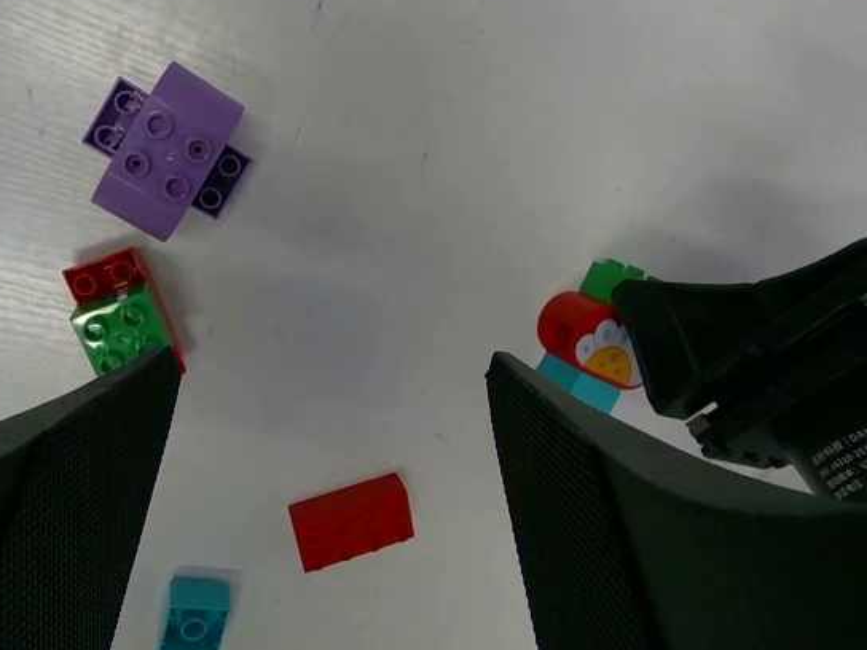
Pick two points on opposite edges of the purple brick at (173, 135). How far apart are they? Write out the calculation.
Physical size ≈ 6.0 cm
Edges: (124, 218), (205, 83)
Size in pixels = √((205 − 124)² + (218 − 83)²) = 157 px
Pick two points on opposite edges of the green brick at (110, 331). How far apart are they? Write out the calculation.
Physical size ≈ 3.3 cm
Edges: (83, 343), (159, 311)
Size in pixels = √((159 − 83)² + (343 − 311)²) = 82 px
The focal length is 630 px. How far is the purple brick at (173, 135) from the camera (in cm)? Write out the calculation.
Depth = focal length × physical size / size in pixels = 630 × 6.0 / 157 = 24.1 cm
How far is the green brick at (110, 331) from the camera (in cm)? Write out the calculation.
Depth = focal length × physical size / size in pixels = 630 × 3.3 / 82 = 25.4 cm
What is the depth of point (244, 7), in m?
0.275
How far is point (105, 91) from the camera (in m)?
0.269
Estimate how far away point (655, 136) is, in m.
0.341
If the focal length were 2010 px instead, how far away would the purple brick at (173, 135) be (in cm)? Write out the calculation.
Depth = focal length × physical size / size in pixels = 2010 × 6.0 / 157 = 76.8 cm
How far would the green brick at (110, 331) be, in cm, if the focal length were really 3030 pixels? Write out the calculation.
Depth = focal length × physical size / size in pixels = 3030 × 3.3 / 82 = 121.9 cm
